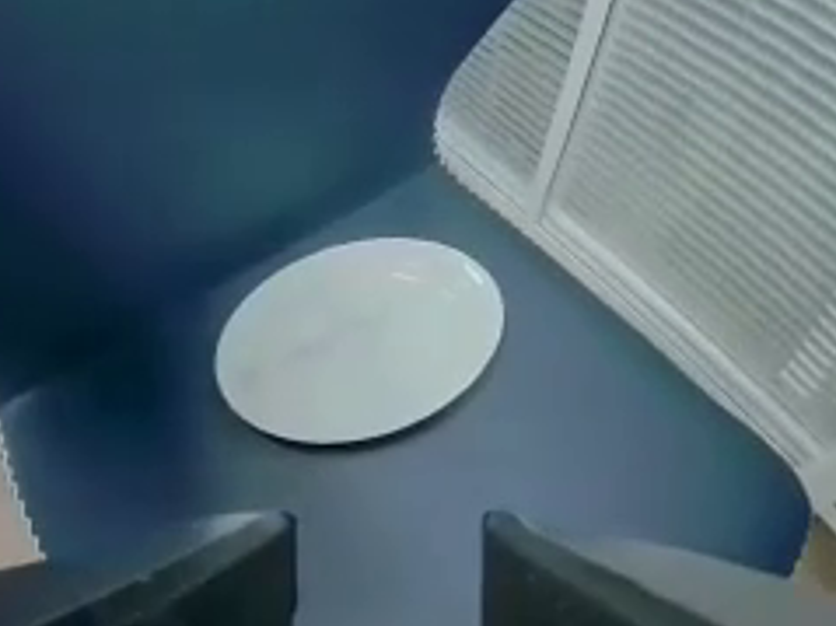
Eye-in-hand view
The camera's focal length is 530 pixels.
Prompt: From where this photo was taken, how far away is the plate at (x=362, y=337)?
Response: It's 32.0 cm away.

